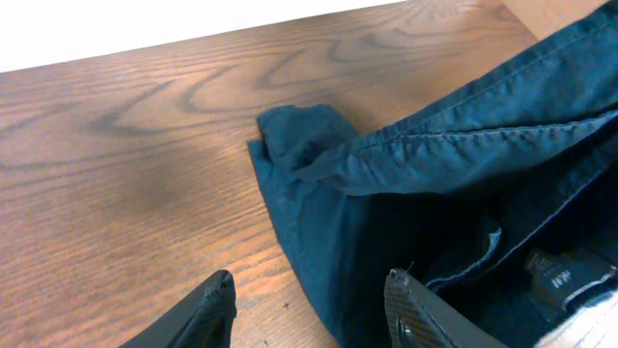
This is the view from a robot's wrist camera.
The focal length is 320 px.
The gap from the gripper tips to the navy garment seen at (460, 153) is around 6.0 in.
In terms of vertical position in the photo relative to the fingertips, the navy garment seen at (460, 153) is further up.
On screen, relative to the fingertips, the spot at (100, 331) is lower.
